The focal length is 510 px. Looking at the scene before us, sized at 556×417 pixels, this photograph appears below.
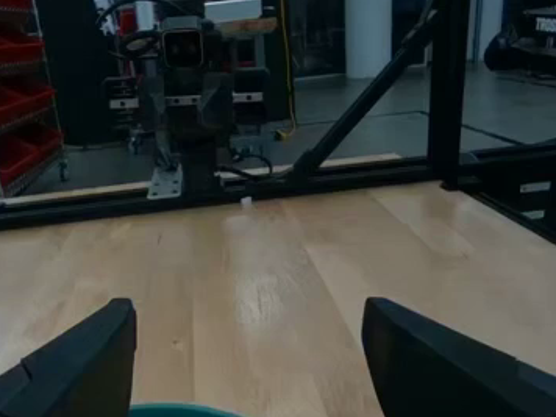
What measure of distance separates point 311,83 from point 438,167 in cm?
529.8

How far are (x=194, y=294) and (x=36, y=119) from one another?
3.573m

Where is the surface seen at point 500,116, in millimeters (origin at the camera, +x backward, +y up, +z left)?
(-4270, 718, -1730)

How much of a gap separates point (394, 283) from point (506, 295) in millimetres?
95

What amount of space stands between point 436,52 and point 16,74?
3317mm

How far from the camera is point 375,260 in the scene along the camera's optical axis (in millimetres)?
551

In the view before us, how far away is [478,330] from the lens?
42.0 centimetres

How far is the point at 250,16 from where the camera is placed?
2819mm

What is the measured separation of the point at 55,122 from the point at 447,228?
375.0cm

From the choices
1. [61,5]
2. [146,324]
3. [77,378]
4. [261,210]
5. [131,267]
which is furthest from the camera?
[61,5]

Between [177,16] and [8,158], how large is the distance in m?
2.856

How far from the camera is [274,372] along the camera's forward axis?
0.375 m

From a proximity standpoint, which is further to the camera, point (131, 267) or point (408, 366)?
point (131, 267)

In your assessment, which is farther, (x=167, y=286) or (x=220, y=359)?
(x=167, y=286)

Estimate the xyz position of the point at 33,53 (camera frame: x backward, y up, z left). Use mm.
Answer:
(-3413, 1094, 1721)

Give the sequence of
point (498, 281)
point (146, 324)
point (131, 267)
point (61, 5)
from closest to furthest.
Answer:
point (146, 324) < point (498, 281) < point (131, 267) < point (61, 5)

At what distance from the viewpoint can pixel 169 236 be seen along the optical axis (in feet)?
2.120

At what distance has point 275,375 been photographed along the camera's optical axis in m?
0.373

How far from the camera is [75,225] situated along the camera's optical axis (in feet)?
2.323

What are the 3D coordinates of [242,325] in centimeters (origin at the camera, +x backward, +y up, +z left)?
(-43.9, -10.3, 3.2)

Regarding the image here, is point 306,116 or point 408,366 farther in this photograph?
point 306,116

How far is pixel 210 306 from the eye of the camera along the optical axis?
474mm

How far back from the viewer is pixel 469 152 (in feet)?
2.802
